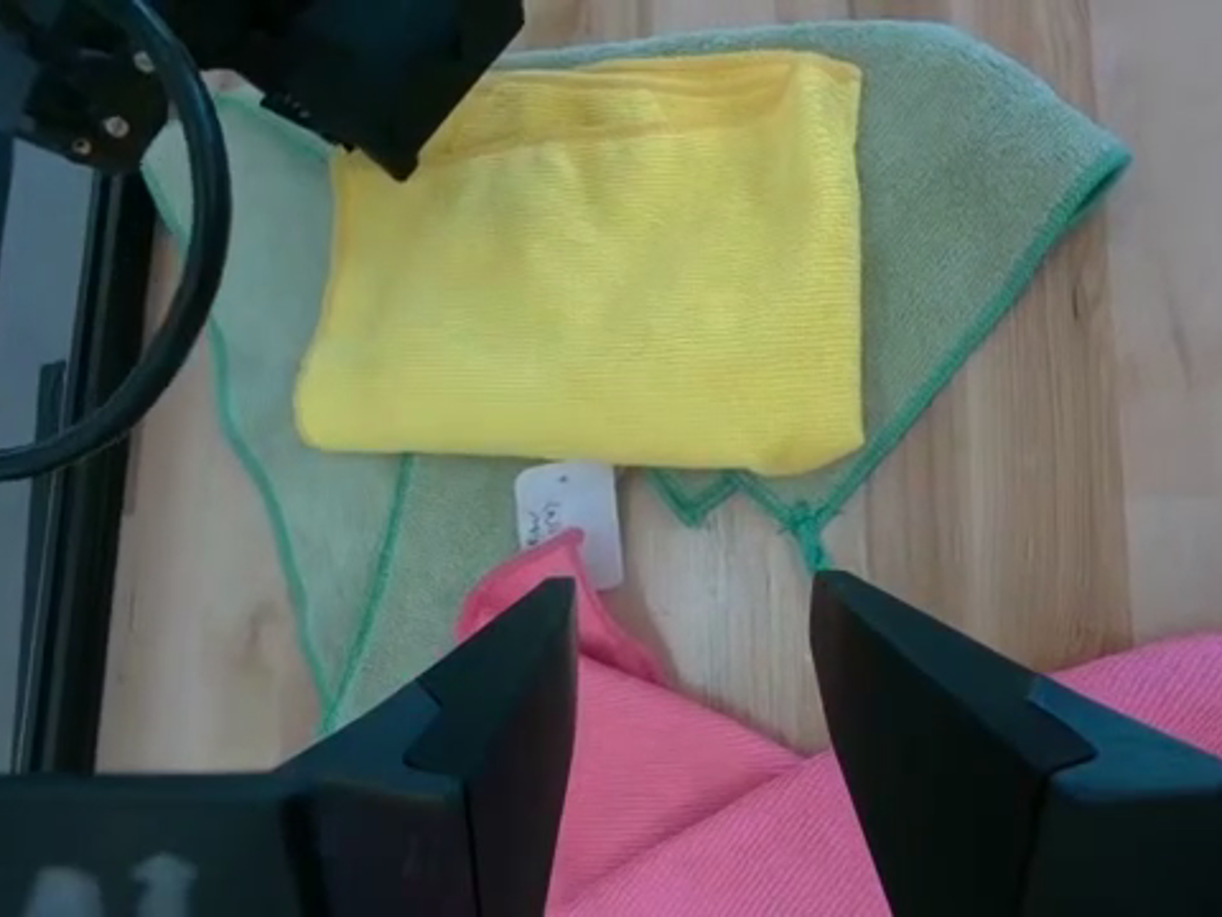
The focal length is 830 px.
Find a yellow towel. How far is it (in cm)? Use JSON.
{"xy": [591, 296], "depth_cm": 27.6}
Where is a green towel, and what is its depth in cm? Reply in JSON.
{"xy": [989, 164], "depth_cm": 26.7}
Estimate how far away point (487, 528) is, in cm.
31.3
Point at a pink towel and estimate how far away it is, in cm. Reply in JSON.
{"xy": [711, 829], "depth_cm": 27.0}
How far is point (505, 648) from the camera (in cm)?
8.2
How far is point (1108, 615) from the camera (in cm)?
24.9
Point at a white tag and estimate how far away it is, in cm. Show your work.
Location: (563, 492)
Opposite edges: (520, 533), (617, 522)
Apparent size = sqrt((617 - 520)^2 + (533 - 522)^2) = 98 px
True size: about 3.5 cm
Depth = focal length * true size / apparent size = 830 * 3.5 / 98 = 29.6 cm
